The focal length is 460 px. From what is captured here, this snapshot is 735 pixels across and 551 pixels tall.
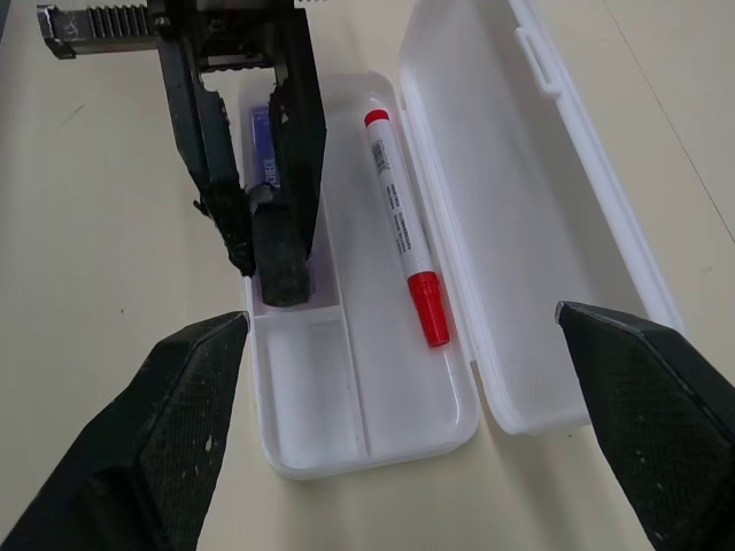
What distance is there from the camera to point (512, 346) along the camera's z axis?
0.577 ft

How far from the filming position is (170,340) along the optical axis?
76 millimetres

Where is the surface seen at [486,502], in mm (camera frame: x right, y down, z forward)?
(52, 93, 186)

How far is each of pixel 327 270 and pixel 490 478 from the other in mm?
116

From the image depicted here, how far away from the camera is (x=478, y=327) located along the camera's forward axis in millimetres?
197

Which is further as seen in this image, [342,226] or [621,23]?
[621,23]

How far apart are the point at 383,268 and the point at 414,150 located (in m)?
0.07

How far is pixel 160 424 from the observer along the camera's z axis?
0.197ft

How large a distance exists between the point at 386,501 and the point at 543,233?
0.398ft

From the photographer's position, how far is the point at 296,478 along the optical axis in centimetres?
18.1

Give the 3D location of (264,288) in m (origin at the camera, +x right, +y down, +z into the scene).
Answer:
(-0.031, 0.004, 0.146)

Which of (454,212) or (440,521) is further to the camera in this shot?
(454,212)

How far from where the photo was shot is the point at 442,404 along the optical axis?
0.639 feet

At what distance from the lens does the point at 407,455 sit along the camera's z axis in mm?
186

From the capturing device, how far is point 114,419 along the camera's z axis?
6.0 cm

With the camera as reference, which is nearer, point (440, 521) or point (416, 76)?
point (440, 521)

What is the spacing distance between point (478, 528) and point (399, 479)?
0.04 meters
